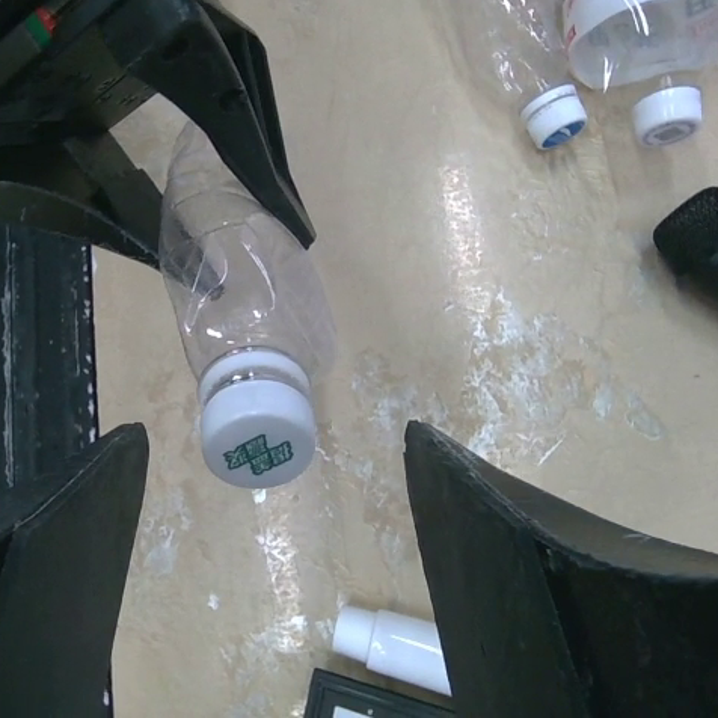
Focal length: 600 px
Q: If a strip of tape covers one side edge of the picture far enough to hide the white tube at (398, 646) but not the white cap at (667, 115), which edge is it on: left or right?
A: Left
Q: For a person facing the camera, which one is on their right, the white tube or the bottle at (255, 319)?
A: The bottle
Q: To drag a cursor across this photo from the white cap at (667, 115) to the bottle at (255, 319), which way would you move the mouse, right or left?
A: Left
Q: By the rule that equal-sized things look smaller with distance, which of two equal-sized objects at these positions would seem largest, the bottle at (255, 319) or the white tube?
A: The bottle
